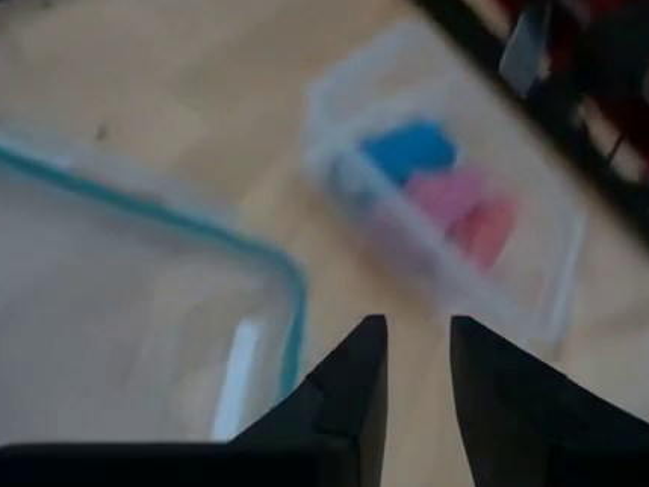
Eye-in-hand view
Prompt: Which object lies further away from the lens, the surface at (5,431) or the surface at (168,24)?
Response: surface at (168,24)

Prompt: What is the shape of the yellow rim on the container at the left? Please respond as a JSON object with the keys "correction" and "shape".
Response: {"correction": "The rim of the container at the left is teal, not yellow.", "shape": "The visible part has fairly straight sides that meet at a rounded corner."}

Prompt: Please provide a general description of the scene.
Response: The photo is a blurry view of a light wood-toned surface, seen past the dark fingers of a gripper. A clear container with a teal rim is at the left, and a translucent container holding blue, pink and reddish items is towards the upper right. Dark and red shapes are partly visible in the top right corner.

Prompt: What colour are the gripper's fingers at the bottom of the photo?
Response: Black or very dark grey.

Prompt: What's the depth of the spot seen at (409,147) in this frame (cm)? Digits only.
Response: 36.2

